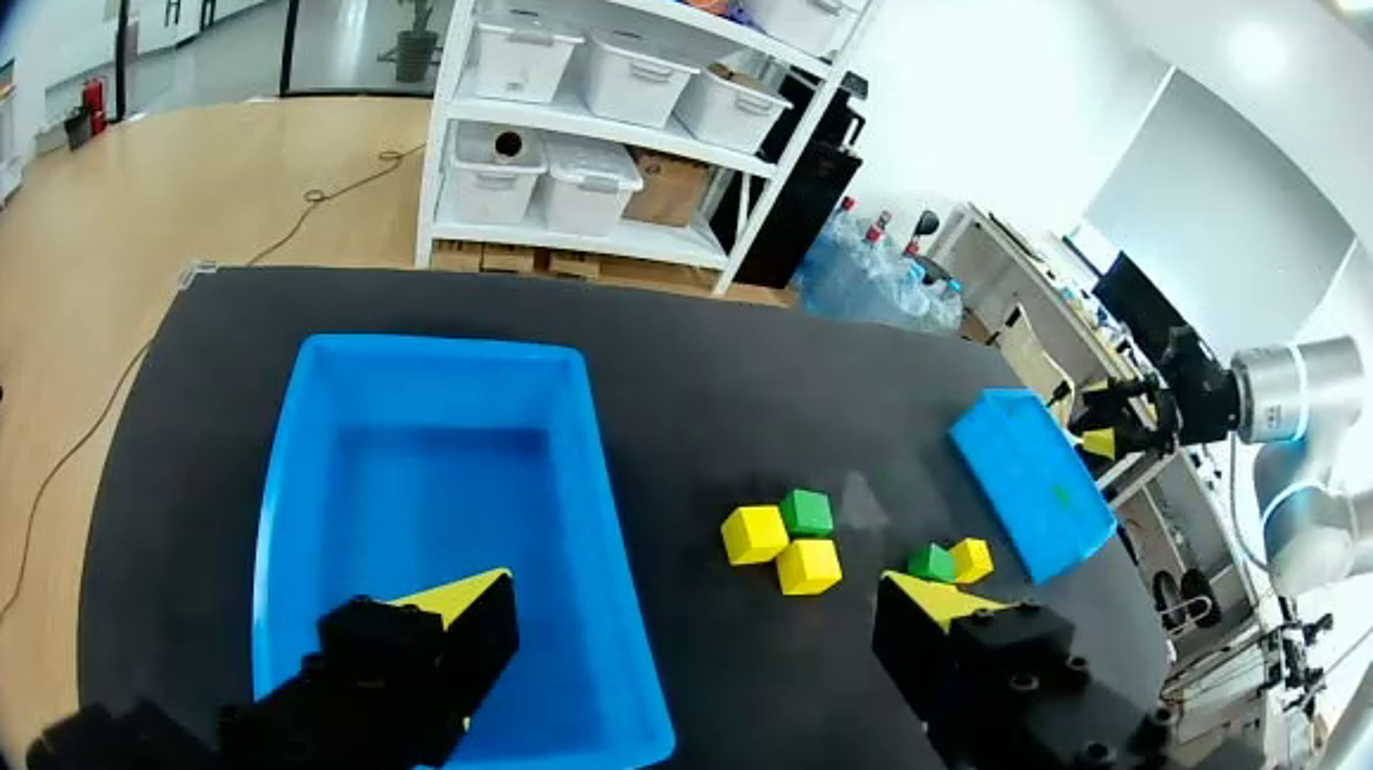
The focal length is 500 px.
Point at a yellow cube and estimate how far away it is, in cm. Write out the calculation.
Location: (752, 529)
Opposite edges: (724, 538), (786, 530)
Apparent size = √((786 − 724)² + (538 − 530)²) = 63 px
Real size ≈ 4.1 cm
Depth = focal length × real size ÷ apparent size = 500 × 4.1 ÷ 63 = 32.5 cm
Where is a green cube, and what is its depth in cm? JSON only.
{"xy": [805, 510], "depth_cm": 34.2}
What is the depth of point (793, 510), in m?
0.343
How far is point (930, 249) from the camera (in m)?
2.670
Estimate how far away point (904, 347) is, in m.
0.656
